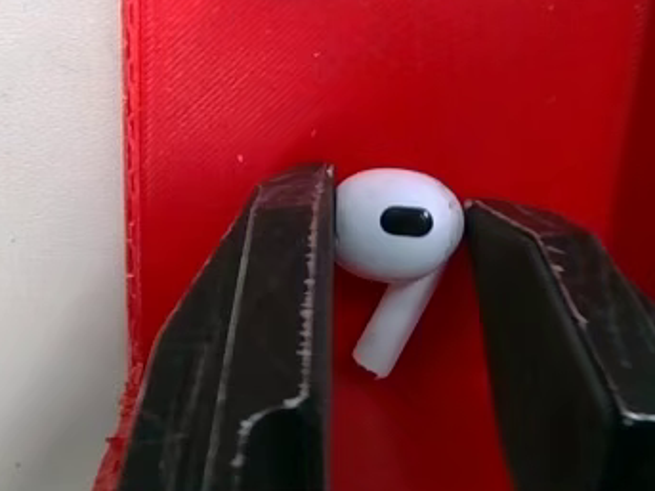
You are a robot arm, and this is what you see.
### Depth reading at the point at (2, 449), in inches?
4.7

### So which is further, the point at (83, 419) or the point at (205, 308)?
point at (83, 419)

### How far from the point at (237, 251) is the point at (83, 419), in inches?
2.1

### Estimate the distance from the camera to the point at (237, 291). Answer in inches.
2.7

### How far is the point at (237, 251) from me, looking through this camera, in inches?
3.1

